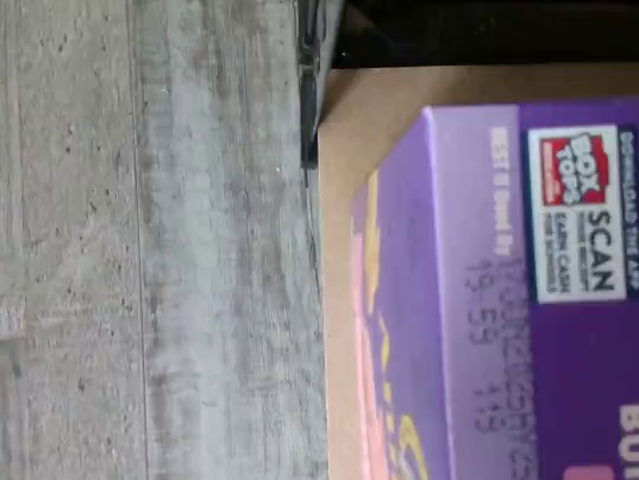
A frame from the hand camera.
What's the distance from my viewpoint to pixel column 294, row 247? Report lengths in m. 0.374 metres.
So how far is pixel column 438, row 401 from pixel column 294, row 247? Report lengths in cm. 27.0 centimetres.
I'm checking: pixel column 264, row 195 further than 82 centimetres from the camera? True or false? False.
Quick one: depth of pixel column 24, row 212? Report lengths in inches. 14.4 inches.
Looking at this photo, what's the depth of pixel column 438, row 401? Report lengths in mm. 106 millimetres.
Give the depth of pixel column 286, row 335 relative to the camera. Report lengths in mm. 371 millimetres.
